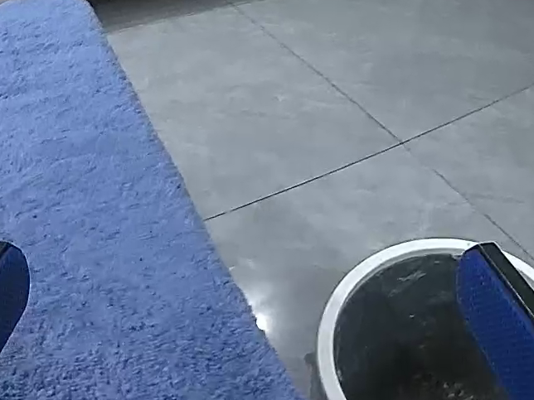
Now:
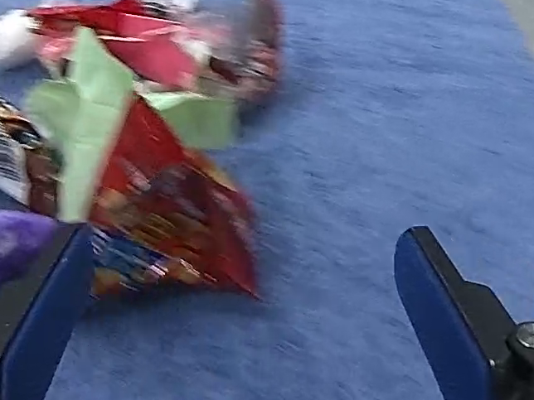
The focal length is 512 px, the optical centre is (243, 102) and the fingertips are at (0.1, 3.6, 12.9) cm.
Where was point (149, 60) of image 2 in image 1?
out of view
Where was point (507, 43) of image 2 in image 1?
[87, 55]
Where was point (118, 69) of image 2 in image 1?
out of view
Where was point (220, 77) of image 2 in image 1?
out of view
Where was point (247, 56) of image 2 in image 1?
out of view
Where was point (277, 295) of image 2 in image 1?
out of view
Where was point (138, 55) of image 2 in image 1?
out of view
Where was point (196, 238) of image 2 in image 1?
out of view
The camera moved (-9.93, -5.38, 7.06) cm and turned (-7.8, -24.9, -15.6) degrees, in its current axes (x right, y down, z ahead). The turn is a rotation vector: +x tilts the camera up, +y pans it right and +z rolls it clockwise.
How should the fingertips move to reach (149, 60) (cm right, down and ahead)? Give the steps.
Same point in image 1: out of view, so can't triangulate
Depth by eye ≈ 25.1 cm
Right of the camera = (x - centre x) × depth / focal length = (149 - 243) × 25.1 / 512 = -4.6 cm
Down from the camera = (y - centre y) × depth / focal length = (60 - 102) × 25.1 / 512 = -2.1 cm
From the fingertips = (right, down, depth) - fingertips = (-4.6, -2.1, 25.1) - (0.1, 3.6, 12.9) = (-4.7, -5.7, 12.2) cm
Between the fingers? no
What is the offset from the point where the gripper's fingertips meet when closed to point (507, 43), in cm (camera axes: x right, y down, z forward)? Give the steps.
Same point in image 1: (87, 55)
Lens distortion: too large to triangulate
Depth by eye ≈ 28.6 cm
Right of the camera ≈ 16.4 cm
Down from the camera ≈ -3.7 cm
From the fingertips = (right, down, depth) - fingertips = (16.4, -3.7, 28.6) - (0.1, 3.6, 12.9) = (16.3, -7.3, 15.7) cm
Between the fingers? no
